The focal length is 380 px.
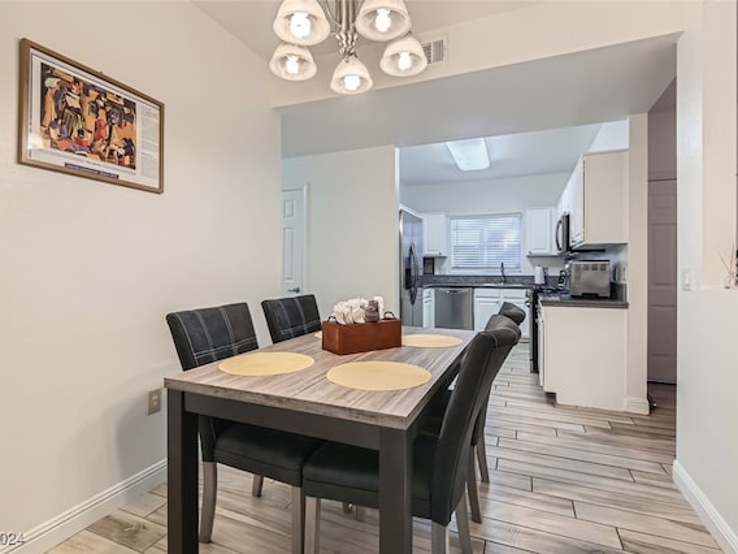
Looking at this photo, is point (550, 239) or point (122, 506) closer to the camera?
point (122, 506)

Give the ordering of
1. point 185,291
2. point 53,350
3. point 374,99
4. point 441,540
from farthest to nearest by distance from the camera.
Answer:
1. point 374,99
2. point 185,291
3. point 53,350
4. point 441,540

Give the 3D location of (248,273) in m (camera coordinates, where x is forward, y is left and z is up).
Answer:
(2.62, 0.83, 0.02)

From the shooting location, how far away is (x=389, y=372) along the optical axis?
1350 millimetres

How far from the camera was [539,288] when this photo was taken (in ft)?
15.1

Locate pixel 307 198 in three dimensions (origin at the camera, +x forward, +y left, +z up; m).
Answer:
(4.02, 0.65, 0.83)

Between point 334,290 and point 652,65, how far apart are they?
292cm

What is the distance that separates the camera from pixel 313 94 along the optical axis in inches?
106

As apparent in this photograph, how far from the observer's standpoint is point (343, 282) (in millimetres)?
3852

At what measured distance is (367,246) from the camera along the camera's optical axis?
3.76 meters

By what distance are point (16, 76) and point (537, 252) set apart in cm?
576

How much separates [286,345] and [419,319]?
9.74ft

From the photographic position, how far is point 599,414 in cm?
290

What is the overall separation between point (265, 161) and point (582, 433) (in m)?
2.89

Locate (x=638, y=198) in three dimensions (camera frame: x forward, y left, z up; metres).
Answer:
(2.88, -2.02, 0.59)

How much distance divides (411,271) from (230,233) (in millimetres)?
2222

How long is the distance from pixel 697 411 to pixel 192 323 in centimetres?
230

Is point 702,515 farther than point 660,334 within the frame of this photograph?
No

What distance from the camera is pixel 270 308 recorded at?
84.8 inches

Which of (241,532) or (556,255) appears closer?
(241,532)

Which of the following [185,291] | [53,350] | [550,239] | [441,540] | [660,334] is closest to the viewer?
[441,540]

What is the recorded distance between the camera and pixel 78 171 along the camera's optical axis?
1594 mm

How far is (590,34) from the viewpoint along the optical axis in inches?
79.9
